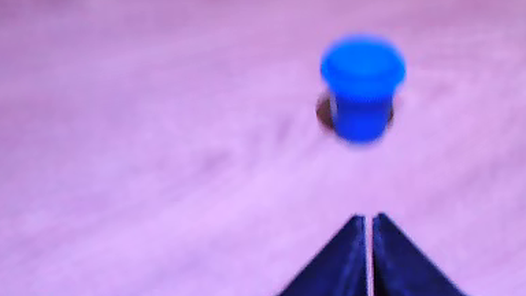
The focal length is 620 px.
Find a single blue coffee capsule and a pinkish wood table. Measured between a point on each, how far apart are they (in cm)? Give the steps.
Single blue coffee capsule: at (362, 85), depth: about 25.2 cm
Pinkish wood table: at (107, 148), depth: about 27.6 cm
Gap across the image: about 11.6 cm
Depth gap = 27.6 - 25.2 = 2.4 cm
Straight-line distance = sqrt(gap across the image^2 + depth gap^2) = sqrt(11.6^2 + 2.4^2) = 11.8 cm
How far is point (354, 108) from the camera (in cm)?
26.2
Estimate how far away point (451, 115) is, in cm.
29.9
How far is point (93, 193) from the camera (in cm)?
25.5
